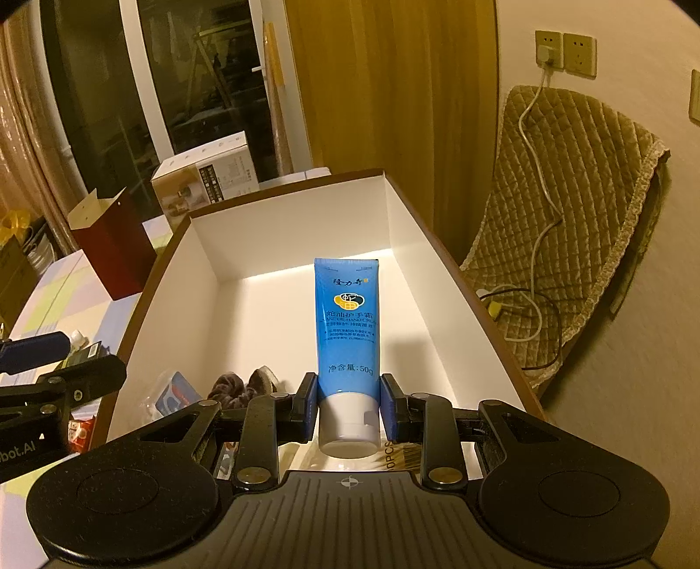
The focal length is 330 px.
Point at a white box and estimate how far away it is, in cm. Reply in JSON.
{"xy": [184, 263], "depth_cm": 32.5}
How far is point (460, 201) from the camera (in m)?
0.861
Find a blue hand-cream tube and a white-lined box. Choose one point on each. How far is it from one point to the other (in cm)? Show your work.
Blue hand-cream tube: at (348, 324), depth: about 15.6 cm
White-lined box: at (210, 280), depth: about 39.4 cm
Offset across the image: about 18.1 cm
Depth offset = 39.4 - 15.6 = 23.8 cm
Total distance = sqrt(offset across the image^2 + depth offset^2) = sqrt(18.1^2 + 23.8^2) = 29.9 cm
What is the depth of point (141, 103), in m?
1.153
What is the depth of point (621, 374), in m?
0.521
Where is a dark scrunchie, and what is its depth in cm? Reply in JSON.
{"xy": [243, 390], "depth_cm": 27.3}
